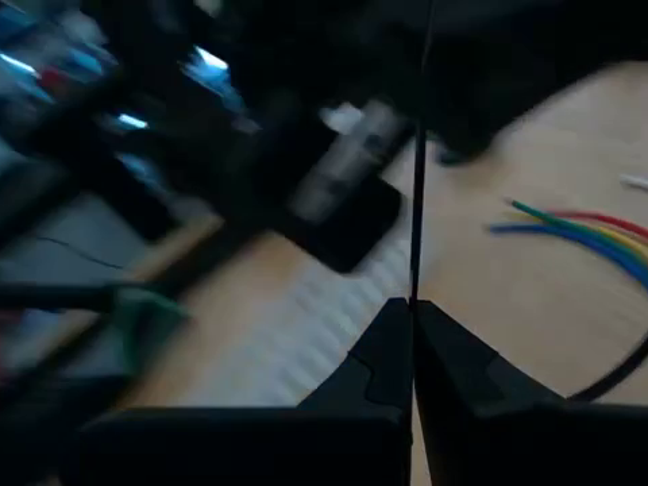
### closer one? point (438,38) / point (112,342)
Point (438,38).

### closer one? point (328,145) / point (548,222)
Point (328,145).

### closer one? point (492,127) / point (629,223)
Point (492,127).

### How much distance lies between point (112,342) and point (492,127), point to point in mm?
Around 404 mm.

